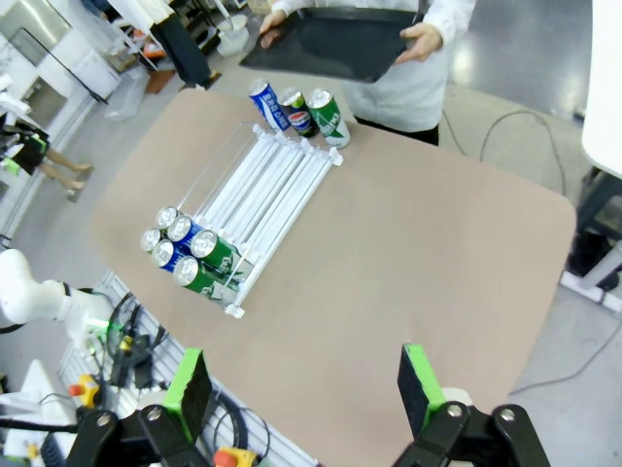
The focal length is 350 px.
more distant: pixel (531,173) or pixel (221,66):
pixel (221,66)
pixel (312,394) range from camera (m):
0.59
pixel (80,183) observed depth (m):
2.69
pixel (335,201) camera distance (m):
0.71
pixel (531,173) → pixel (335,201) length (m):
1.16
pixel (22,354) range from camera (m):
2.24
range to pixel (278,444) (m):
0.58
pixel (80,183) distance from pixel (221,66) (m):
1.62
